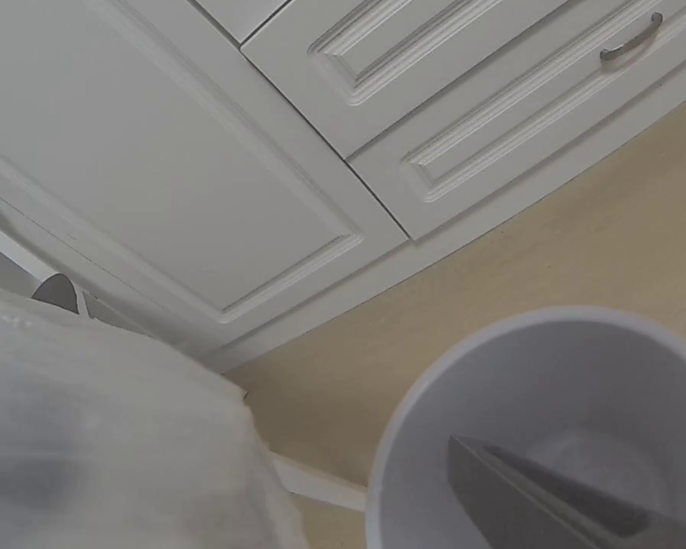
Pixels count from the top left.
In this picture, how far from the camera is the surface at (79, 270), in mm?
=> around 552 millimeters
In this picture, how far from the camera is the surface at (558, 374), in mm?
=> around 298 millimeters
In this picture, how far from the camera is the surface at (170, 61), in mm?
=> around 364 millimeters
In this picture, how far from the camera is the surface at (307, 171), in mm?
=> around 493 millimeters
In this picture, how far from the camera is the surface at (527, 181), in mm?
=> around 563 millimeters
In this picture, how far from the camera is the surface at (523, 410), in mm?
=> around 338 millimeters
